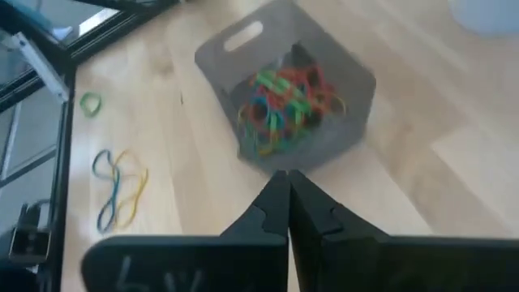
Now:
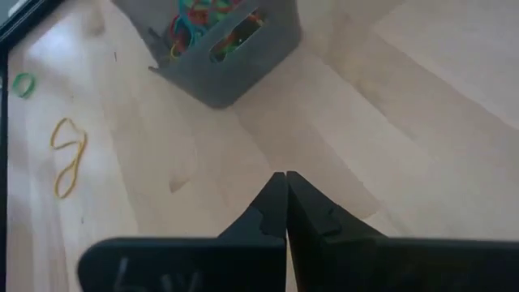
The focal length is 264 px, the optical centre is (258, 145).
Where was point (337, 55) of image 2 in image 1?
[394, 160]
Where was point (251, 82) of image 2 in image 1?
[313, 166]
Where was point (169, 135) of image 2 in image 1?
[230, 195]
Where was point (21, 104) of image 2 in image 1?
[85, 120]
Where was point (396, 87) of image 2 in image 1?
[446, 206]
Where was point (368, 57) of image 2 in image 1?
[422, 169]
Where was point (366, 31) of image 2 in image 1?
[422, 144]
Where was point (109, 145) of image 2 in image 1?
[171, 188]
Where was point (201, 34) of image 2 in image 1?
[275, 115]
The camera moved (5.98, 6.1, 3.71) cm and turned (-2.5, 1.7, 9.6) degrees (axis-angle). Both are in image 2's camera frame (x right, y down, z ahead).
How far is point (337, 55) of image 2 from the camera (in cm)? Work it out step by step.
In image 1: (394, 160)
Lens distortion: small
With the camera's turn undone = (394, 160) rotated by (2.5, -1.7, -9.6) degrees = (384, 126)
Disparity in y = 126 - 55 = 71 px
Pixels from centre = 126 - 145 = -19 px
Depth = (focal length * move down - pixels from centre * move ahead) / disparity = (264 * 6.1 - (-19) * 3.71) / 71 = (1610.4 - (-70.49)) / 71 = 1680.89 / 71 = 23.7 cm
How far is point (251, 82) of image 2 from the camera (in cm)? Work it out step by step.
In image 1: (313, 166)
Lens distortion: small
With the camera's turn undone = (313, 166) rotated by (2.5, -1.7, -9.6) degrees = (307, 146)
Disparity in y = 146 - 82 = 64 px
Pixels from centre = 146 - 145 = 1 px
Depth = (focal length * move down - pixels from centre * move ahead) / disparity = (264 * 6.1 - 1 * 3.71) / 64 = (1610.4 - 3.71) / 64 = 1606.69 / 64 = 25.1 cm
